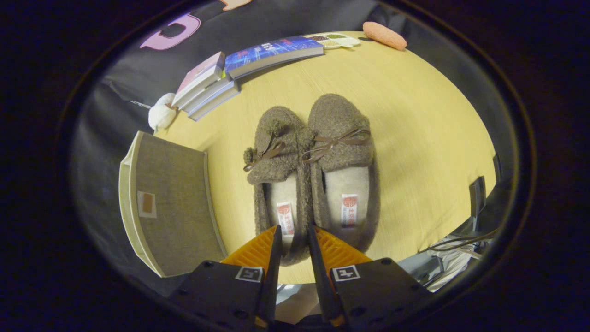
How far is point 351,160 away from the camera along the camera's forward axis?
0.443 feet

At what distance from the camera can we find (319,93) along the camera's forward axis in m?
0.26

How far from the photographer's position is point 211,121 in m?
0.32

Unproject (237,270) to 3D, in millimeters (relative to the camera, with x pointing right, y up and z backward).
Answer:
(-34, -63, -62)

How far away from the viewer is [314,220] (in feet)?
0.46

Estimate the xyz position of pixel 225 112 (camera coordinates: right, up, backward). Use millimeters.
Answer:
(-181, 169, -314)

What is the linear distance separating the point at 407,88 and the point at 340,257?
0.36 m

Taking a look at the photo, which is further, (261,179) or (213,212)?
(213,212)

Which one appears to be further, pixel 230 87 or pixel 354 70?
pixel 230 87

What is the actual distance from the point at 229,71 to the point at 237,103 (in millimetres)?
106

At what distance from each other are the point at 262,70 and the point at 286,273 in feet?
1.79

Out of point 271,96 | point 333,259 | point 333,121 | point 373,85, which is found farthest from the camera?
point 271,96

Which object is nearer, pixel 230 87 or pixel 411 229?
pixel 411 229

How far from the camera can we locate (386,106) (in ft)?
0.70

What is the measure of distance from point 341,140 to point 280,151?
0.207ft

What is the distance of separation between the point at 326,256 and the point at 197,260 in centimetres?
23.6

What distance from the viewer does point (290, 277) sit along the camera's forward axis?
0.21m

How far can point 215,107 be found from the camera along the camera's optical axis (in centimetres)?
32.9

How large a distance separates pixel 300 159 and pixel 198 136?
328mm

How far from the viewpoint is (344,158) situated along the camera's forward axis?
13.8cm

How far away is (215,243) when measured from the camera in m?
0.23

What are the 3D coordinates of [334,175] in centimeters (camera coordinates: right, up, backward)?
(3.6, -0.4, -14.8)

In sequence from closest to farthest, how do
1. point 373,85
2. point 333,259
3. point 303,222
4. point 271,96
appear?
point 333,259 → point 303,222 → point 373,85 → point 271,96
